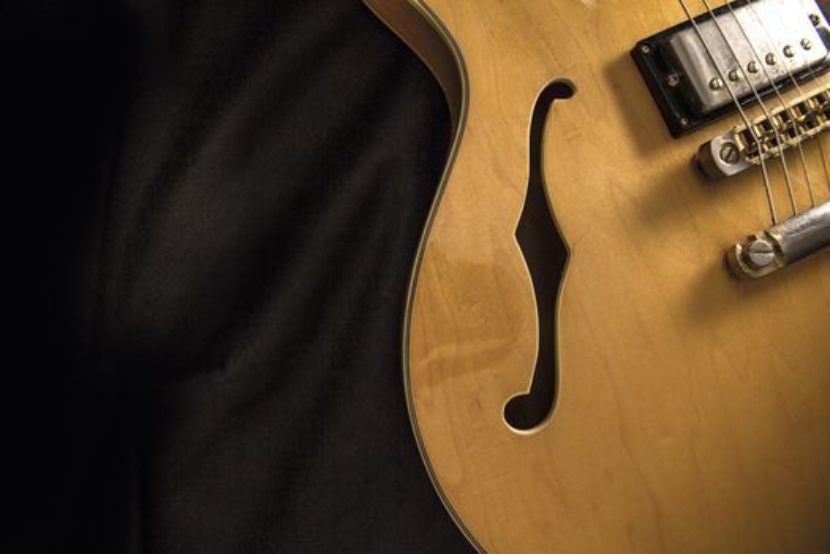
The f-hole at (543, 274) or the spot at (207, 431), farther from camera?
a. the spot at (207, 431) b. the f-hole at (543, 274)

a

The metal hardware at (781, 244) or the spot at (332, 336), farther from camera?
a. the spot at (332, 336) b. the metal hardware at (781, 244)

a

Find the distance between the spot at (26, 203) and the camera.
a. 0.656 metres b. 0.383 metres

a

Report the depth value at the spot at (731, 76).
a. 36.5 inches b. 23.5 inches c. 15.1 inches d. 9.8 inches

b

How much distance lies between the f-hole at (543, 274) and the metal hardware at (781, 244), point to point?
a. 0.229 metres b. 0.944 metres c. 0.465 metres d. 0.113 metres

d

